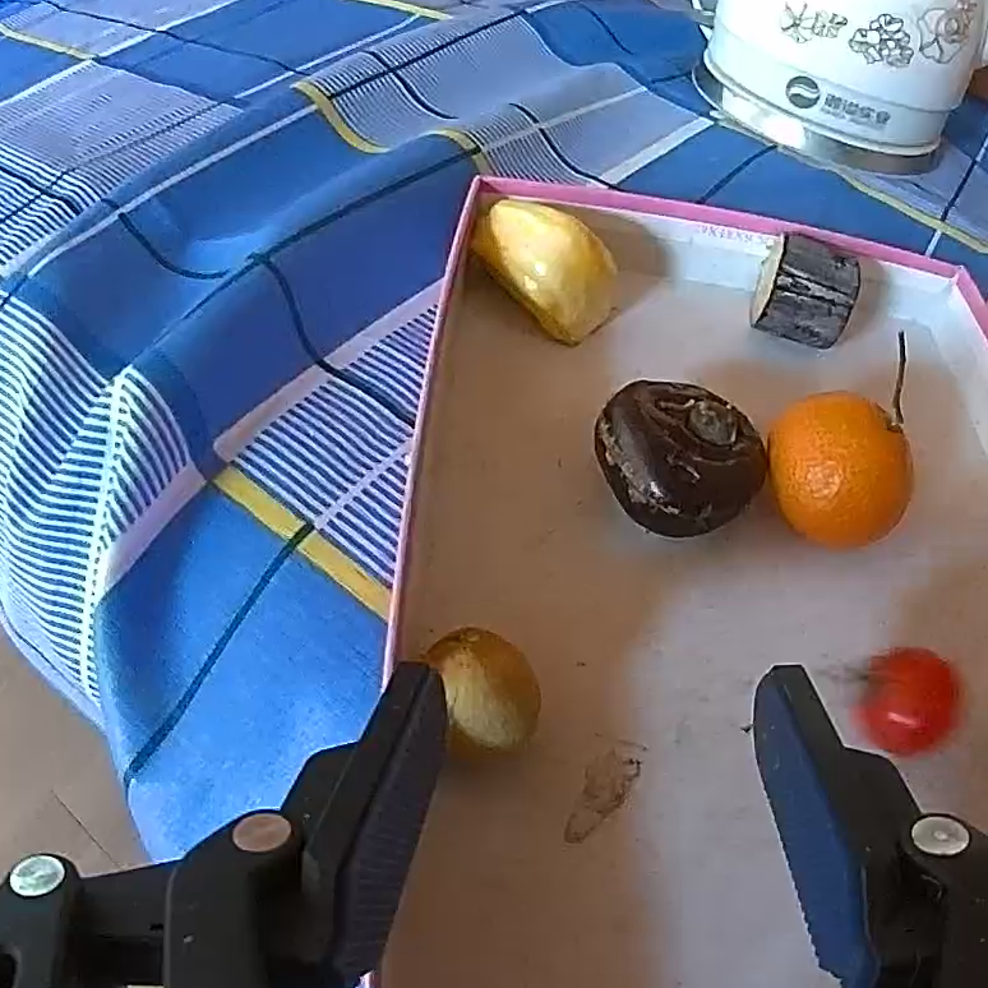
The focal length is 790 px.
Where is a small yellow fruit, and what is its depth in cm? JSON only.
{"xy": [492, 688], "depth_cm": 14.2}
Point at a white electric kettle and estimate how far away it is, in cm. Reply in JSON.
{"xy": [860, 8], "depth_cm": 32.1}
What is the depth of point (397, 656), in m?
0.139
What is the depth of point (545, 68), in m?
0.383
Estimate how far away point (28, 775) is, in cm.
56.1
